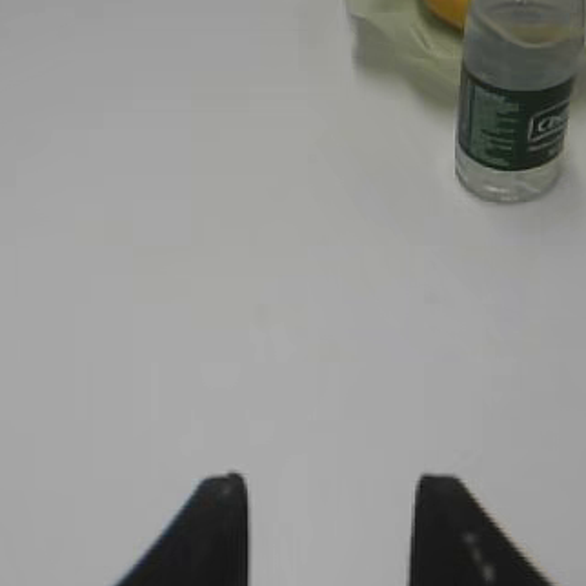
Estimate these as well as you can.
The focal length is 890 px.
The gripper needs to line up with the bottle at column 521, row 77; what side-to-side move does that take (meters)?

Should be 0.100 m to the right.

